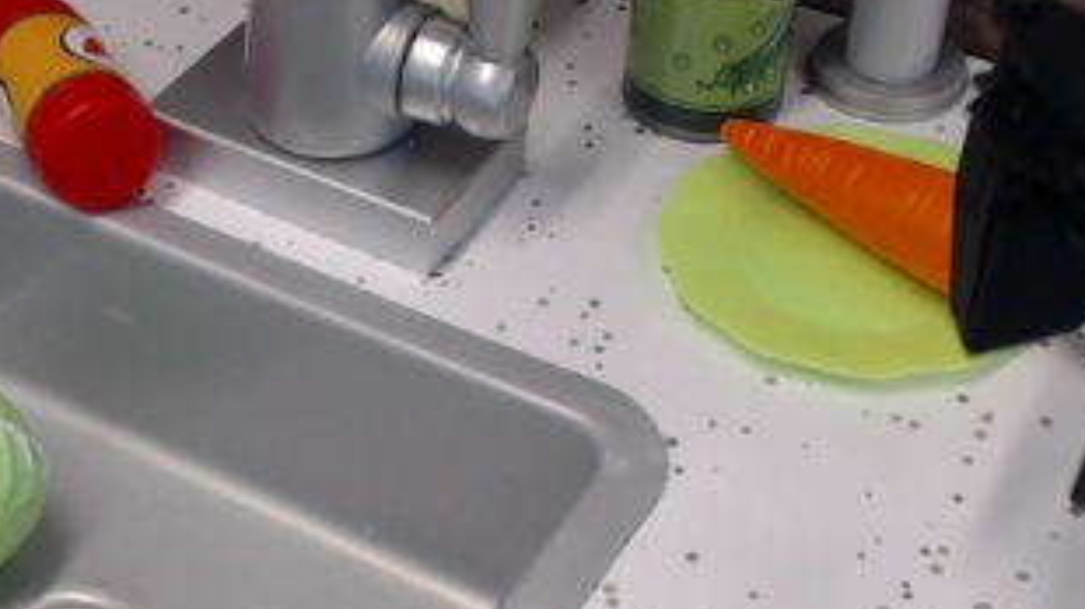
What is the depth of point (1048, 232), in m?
0.418
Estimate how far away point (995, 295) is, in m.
0.426
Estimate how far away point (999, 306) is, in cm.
42.9
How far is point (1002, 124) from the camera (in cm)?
40.2
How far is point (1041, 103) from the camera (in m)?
0.400
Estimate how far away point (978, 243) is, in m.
0.416
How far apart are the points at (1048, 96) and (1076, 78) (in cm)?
0.6
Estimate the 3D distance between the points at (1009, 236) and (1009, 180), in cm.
1.5
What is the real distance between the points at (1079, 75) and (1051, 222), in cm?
3.9
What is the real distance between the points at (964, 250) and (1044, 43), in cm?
4.6
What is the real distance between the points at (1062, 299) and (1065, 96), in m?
0.061
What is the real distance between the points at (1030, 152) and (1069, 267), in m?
0.036
